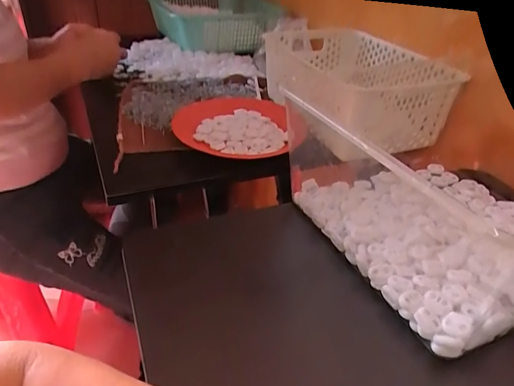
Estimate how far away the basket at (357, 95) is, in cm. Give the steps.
Edges: (264, 36), (450, 111)
Actual size ≈ 35.6 cm
Size in the image = √((450 − 264)² + (111 − 36)²) = 201 px
Focal length ≈ 420 px
Depth = focal length × actual size / size in the image = 420 × 35.6 / 201 = 74.4 cm
